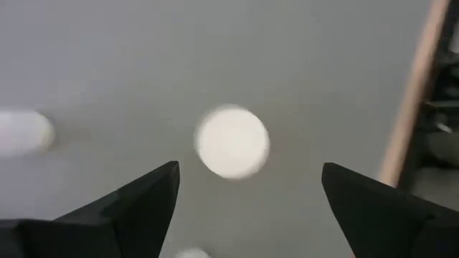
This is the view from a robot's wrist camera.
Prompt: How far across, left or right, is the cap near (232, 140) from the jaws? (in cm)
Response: 1.0 cm left

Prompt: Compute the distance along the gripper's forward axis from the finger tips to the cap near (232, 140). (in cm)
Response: 4.3 cm

